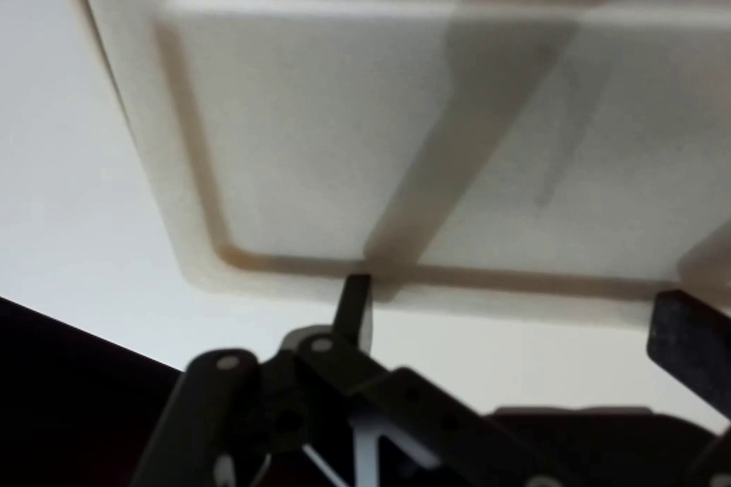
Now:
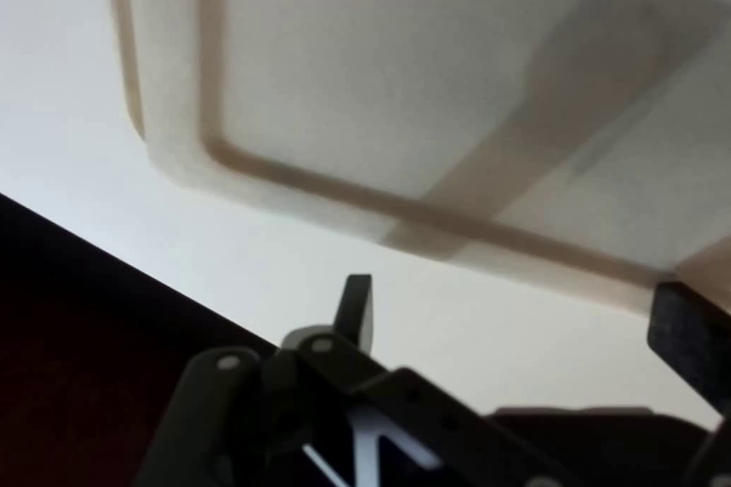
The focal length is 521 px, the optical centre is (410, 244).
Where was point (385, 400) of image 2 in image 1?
on the gripper
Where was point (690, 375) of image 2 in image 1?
on the gripper
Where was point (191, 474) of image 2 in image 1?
on the gripper
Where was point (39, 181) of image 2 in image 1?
[172, 341]
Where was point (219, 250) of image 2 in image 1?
hidden
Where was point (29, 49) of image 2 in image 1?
[158, 242]
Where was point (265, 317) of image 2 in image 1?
hidden
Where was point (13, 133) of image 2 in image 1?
[150, 307]
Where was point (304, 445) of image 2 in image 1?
on the gripper
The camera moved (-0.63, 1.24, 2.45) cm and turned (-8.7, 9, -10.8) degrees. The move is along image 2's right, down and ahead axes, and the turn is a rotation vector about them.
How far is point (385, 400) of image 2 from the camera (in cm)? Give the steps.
Match in image 1: it moves with the camera, so can't triangulate
Depth by eye ~ 9.0 cm
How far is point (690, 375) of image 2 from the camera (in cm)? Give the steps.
Match in image 1: it moves with the camera, so can't triangulate
Depth by eye ~ 13.9 cm
